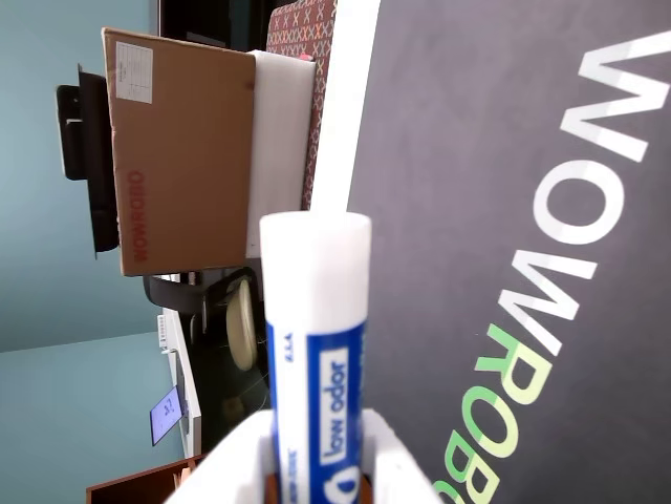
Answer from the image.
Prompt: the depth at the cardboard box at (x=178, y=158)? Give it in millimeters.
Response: 659 mm.

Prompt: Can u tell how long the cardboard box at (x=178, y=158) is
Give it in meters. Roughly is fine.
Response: 0.41 m.

